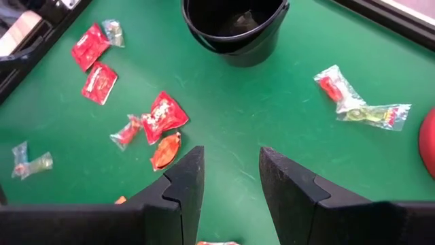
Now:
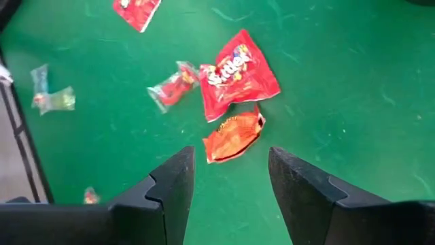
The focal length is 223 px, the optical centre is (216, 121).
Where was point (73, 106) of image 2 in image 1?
[50, 166]
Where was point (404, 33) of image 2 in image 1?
[237, 79]
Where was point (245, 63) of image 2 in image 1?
[167, 108]
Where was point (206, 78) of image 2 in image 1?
[146, 121]
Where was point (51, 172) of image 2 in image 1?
hidden
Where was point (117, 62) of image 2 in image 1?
[86, 126]
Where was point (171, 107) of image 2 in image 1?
[127, 146]
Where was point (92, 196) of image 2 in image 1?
hidden
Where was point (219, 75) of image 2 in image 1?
[153, 118]
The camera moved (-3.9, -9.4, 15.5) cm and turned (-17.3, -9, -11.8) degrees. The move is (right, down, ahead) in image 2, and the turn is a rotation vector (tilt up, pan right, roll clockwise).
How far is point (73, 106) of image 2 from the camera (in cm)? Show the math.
Match in image 1: (50, 166)
Lens distortion: small
Corrected for the turn = (50, 166) rotated by (17.3, 9, 11.8) degrees = (100, 69)
Shift in y = 69 - 106 = -37 px
Pixels from centre = 69 - 121 = -52 px
Depth = (focal length × move down - pixels from centre × move ahead) / shift = (223 × (-9.4) - (-52) × 15.5) / (-37) = (-2096.2 - (-806)) / (-37) = -1290.2 / (-37) = 34.9 cm
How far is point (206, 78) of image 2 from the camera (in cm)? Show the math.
Match in image 1: (146, 121)
Lens distortion: small
Corrected for the turn = (146, 121) rotated by (17.3, 9, 11.8) degrees = (189, 42)
Shift in y = 42 - 78 = -36 px
Pixels from centre = 42 - 121 = -79 px
Depth = (focal length × move down - pixels from centre × move ahead) / shift = (223 × (-9.4) - (-79) × 15.5) / (-36) = (-2096.2 - (-1224.5)) / (-36) = -871.7 / (-36) = 24.2 cm
